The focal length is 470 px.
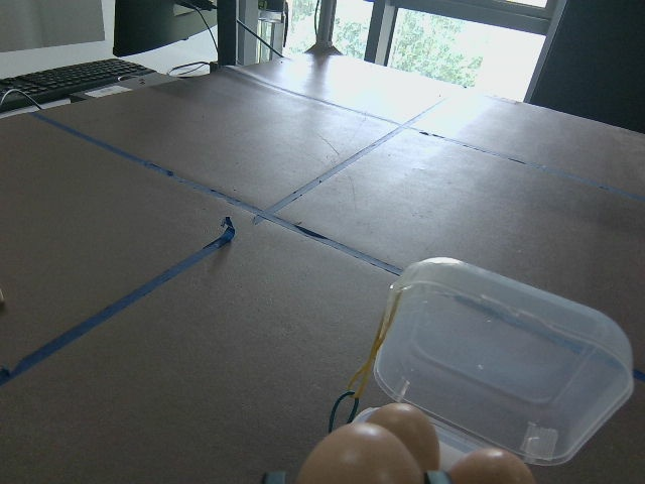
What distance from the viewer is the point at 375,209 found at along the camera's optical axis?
537 millimetres

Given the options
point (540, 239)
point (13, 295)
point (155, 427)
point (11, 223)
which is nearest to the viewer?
point (155, 427)

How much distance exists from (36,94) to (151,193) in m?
0.62

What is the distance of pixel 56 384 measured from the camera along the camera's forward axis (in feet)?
0.95

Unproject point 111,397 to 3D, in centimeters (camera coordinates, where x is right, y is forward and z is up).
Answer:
(-12.9, 28.6, -9.4)

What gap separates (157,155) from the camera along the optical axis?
582 millimetres

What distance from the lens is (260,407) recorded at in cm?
29.4

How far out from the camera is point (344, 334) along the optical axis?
1.177 feet

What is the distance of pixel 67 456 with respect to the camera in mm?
252

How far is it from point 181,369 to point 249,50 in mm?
978

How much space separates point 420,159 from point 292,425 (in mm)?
489

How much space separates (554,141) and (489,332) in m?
0.75

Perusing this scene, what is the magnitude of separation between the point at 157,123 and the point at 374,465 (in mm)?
637

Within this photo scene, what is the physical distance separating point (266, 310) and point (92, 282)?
5.52 inches

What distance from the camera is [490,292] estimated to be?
19.4 centimetres

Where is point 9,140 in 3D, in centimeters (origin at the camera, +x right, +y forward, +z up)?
(-38.1, 56.7, 12.7)

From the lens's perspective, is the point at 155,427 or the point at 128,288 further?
the point at 128,288

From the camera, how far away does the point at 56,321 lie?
33.3 cm

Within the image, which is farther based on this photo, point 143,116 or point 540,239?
point 143,116

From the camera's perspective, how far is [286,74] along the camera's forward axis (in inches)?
39.50

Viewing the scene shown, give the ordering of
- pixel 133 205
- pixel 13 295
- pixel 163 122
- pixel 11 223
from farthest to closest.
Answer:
1. pixel 163 122
2. pixel 133 205
3. pixel 11 223
4. pixel 13 295

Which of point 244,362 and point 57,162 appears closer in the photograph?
point 244,362

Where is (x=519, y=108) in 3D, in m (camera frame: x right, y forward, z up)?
(0.424, 1.011, 0.294)
